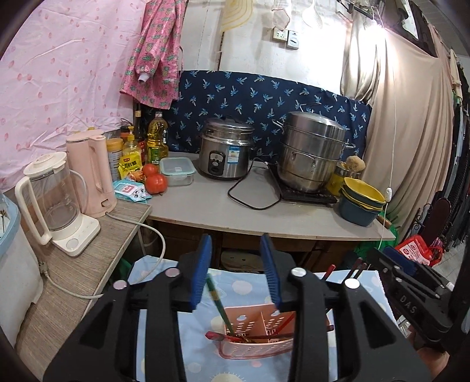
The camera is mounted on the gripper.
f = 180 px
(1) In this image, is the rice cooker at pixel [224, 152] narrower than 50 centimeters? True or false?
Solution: true
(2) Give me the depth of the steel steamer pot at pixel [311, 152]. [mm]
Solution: 659 millimeters
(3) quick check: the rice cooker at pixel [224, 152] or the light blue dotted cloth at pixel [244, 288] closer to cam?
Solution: the light blue dotted cloth
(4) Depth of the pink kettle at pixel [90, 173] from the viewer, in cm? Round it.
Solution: 37 centimeters
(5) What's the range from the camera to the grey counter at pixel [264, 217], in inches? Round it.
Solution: 25 inches
